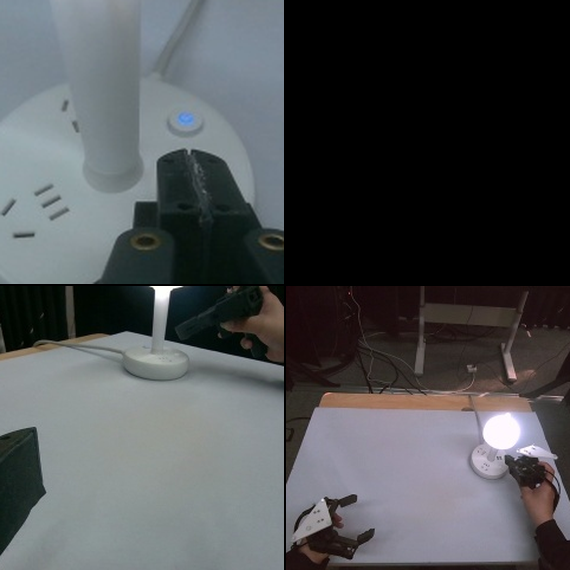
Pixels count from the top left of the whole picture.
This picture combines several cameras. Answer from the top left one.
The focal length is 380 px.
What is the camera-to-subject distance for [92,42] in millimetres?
94

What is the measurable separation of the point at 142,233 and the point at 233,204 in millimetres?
21

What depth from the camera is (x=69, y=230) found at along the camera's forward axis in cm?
13.6

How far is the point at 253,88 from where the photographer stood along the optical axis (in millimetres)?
231

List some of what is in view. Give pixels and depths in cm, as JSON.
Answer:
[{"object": "small button", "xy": [183, 119], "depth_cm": 16.9}]

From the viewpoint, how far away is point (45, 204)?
142 mm

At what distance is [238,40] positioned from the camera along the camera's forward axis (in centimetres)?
26.2

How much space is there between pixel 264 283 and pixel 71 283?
0.264 ft

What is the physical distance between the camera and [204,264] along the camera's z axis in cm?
7.4

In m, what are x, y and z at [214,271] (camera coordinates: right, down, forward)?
(0.015, 0.026, 0.074)

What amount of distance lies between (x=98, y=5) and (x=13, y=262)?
3.55 inches

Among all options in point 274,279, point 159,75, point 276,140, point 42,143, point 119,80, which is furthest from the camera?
point 159,75

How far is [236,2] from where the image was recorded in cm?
29.4

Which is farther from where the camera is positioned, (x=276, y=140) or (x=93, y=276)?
(x=276, y=140)

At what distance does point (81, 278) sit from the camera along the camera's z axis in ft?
0.41

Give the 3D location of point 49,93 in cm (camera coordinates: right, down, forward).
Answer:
(-4.4, -2.3, 18.0)

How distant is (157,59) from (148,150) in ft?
0.34

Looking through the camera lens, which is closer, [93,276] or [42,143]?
[93,276]
